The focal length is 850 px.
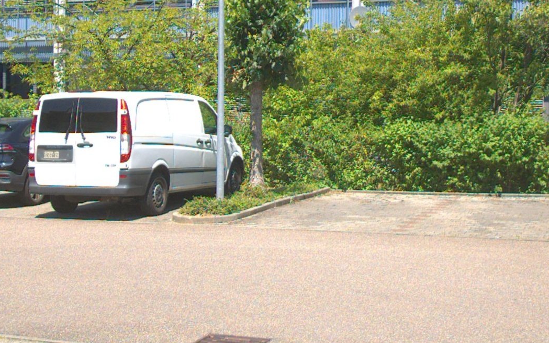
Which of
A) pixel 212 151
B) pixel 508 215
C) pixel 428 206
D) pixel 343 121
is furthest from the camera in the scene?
pixel 343 121

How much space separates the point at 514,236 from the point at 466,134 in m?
5.52

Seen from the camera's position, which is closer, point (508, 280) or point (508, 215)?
point (508, 280)

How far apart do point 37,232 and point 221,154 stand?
117 inches

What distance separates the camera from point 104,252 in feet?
33.1

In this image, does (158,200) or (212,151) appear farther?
(212,151)

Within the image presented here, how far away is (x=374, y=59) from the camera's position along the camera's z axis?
59.2ft

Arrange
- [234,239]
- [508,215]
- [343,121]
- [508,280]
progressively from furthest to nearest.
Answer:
1. [343,121]
2. [508,215]
3. [234,239]
4. [508,280]

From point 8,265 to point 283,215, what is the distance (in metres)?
4.81

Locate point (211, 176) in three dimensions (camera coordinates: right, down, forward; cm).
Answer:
(-113, 10, 1527)

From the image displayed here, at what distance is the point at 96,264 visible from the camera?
9.30 metres

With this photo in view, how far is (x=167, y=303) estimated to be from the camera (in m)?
7.52

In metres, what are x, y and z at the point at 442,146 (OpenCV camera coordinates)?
(3.21, -0.46, 16.13)

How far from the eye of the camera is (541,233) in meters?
10.9

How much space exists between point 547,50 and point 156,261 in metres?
11.9

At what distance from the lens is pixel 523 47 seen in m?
18.1

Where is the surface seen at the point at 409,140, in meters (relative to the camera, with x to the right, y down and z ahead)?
(2.62, -0.58, 16.34)

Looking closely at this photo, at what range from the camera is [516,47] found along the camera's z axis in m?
18.3

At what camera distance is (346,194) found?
16.1 meters

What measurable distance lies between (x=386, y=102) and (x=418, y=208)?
4281mm

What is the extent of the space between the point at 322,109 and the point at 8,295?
38.0 ft

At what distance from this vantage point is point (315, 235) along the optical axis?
1097 cm

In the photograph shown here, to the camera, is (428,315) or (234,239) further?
(234,239)
